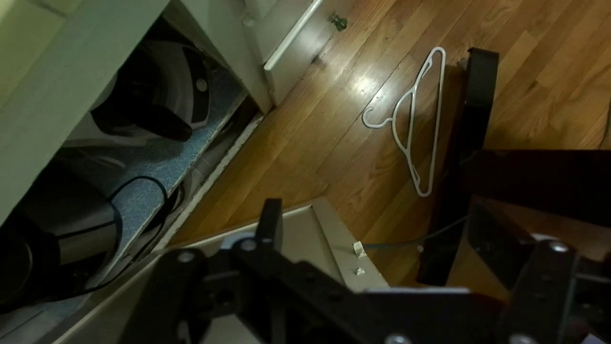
How far would I have to move to get from the point at (436, 38) to the point at (246, 303) in a straight line? (Unit: centimeters) Answer in a sentence.
Answer:
Taking depth into account, the point at (436, 38) and the point at (246, 303) are 106.3 centimeters apart.
how far away is the point at (436, 38) from the camera in this shot
(Unit: centimeters) Answer in a sentence.
Answer:
By my estimate, the point at (436, 38) is 100.8 centimeters from the camera.
How far is the point at (557, 23) from where the picture was taken? (Unit: centimeters) Answer in a sentence.
Answer:
The range from the camera to the point at (557, 23) is 101.7 centimeters.
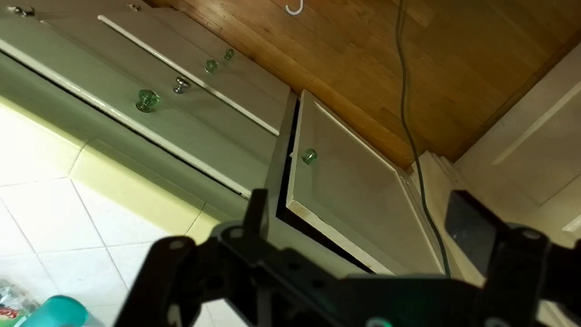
How far would I have to move to get from the point at (332, 305) to the point at (532, 22) in a straight line? (Unit: centimeters) Answer in a sentence.
Answer:
Taking depth into account, the point at (332, 305) and the point at (532, 22) are 137.3 centimeters apart.
how far away is the point at (50, 107) from the camera in this shot
(Unit: centimeters) Answer in a sentence.
Answer:
By my estimate, the point at (50, 107) is 40.6 centimeters from the camera.
How far is the point at (332, 305) from where the picture was taken? (Unit: centimeters) Answer in a sentence.
Answer:
The range from the camera to the point at (332, 305) is 7.5 centimeters.
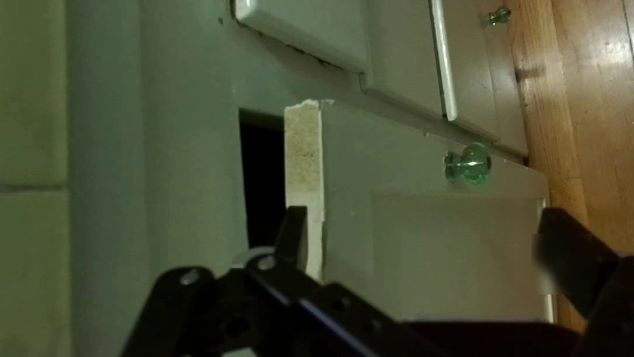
How far would I have to move to get from the point at (16, 51) to the point at (370, 80) in a straight line? (Unit: centimeters) Answer in a sentence.
Answer:
Taking depth into account, the point at (16, 51) and the point at (370, 80) are 22.3 centimeters apart.
how far away is the point at (487, 312) from the camera in this shot
(Unit: centimeters) Answer in a sentence.
Answer:
By my estimate, the point at (487, 312) is 41.3 centimeters from the camera.
How far is the point at (245, 31) from where the picture was taken? (Unit: centimeters) Answer in a sentence.
Answer:
The range from the camera to the point at (245, 31) is 21.8 centimeters.
